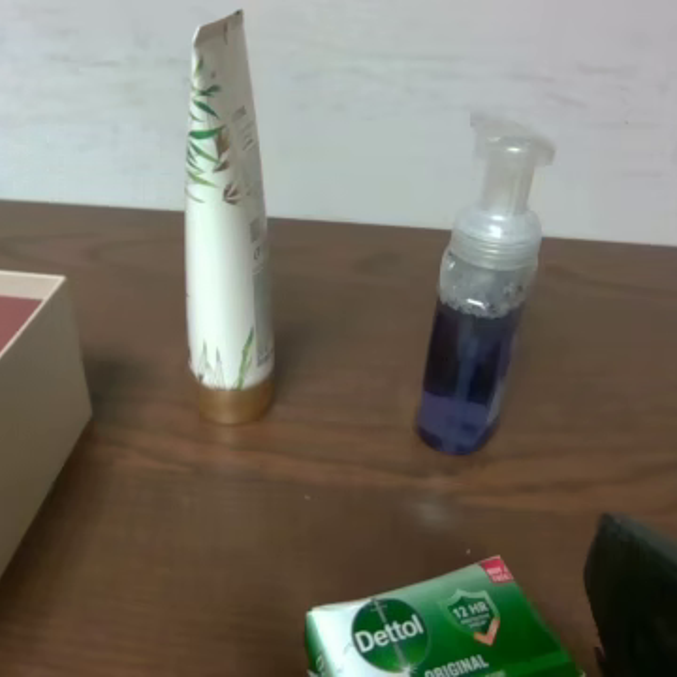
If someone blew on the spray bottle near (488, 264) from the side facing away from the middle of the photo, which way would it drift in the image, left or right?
Left
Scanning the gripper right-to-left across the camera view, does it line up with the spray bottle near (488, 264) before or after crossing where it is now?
Before
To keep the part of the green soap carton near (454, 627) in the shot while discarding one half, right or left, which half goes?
Left
